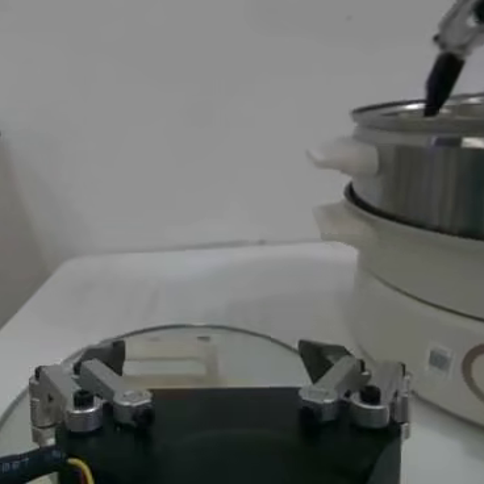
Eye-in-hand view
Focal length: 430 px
What would you say the width of the white handle near x=342, y=155 is? Report lengths in cm. -> 5.1 centimeters
What's the depth to the white handle near x=342, y=155? Report lengths in cm. -> It's roughly 33.2 centimeters from the lens.
